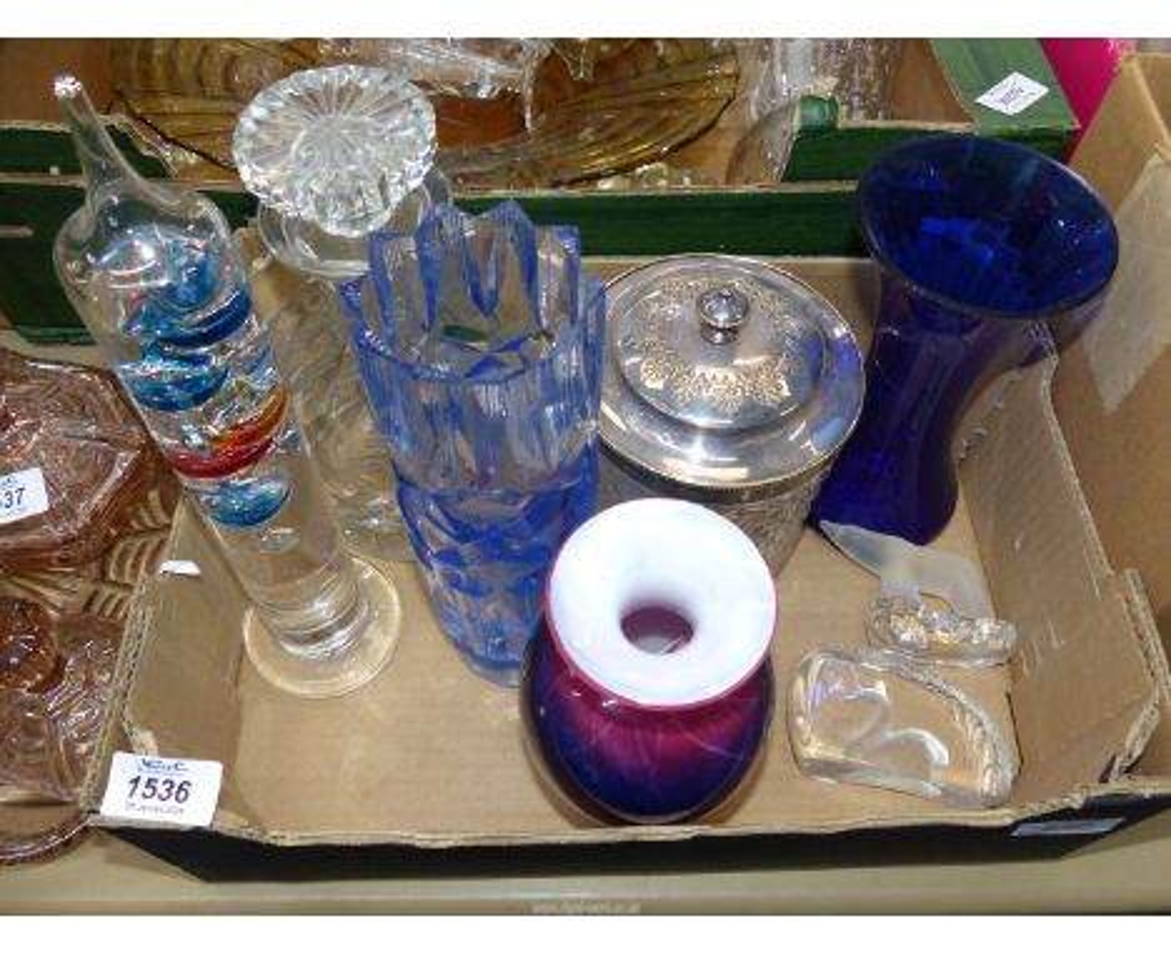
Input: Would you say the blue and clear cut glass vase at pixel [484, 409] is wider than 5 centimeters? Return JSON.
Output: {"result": true}
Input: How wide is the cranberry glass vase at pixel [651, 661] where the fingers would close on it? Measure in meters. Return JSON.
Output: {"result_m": 0.10}
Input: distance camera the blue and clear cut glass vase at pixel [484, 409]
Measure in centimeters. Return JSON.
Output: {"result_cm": 74}
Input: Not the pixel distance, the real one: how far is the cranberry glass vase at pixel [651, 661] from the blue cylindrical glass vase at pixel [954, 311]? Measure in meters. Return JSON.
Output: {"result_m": 0.22}
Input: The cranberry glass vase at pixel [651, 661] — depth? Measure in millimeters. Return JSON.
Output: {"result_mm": 696}
